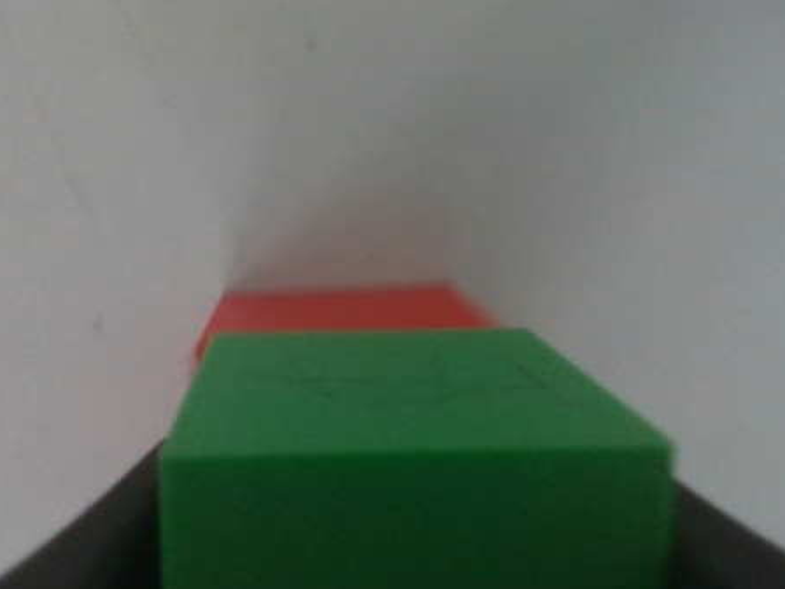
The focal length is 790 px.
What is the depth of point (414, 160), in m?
0.17
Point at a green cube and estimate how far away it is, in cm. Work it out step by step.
Pixel: (410, 451)
Endpoints: (160, 464), (670, 464)
Apparent size = 670 - 160 = 510 px
Real size ≈ 5.8 cm
Distance from the camera = focal length · real size / apparent size = 790 · 5.8 / 510 = 9.0 cm
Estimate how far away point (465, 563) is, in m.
0.09
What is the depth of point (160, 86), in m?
0.16
